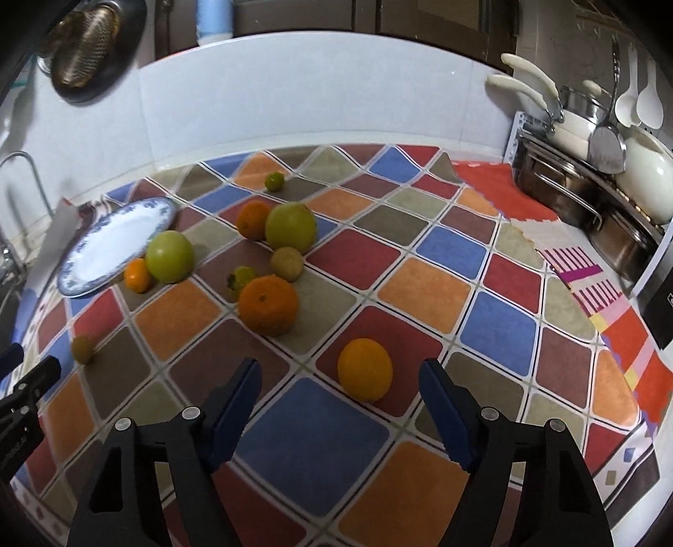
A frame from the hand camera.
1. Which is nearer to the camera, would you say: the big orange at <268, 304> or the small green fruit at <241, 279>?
big orange
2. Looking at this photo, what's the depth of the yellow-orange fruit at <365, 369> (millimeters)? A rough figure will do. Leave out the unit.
138
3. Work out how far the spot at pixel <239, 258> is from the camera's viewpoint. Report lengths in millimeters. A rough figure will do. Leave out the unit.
237
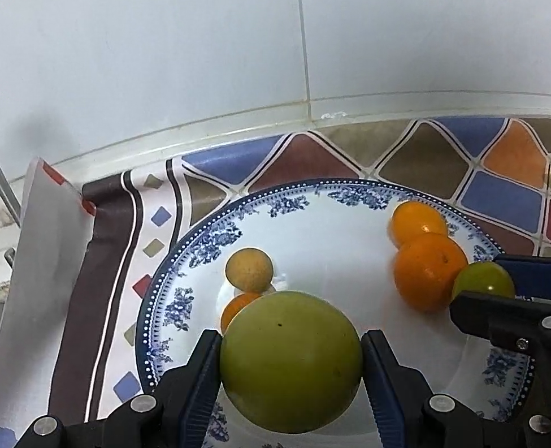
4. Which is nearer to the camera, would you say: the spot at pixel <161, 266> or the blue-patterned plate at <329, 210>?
spot at pixel <161, 266>
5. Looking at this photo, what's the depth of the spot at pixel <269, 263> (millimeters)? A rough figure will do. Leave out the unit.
194
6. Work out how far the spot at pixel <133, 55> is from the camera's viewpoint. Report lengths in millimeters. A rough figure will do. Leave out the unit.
227
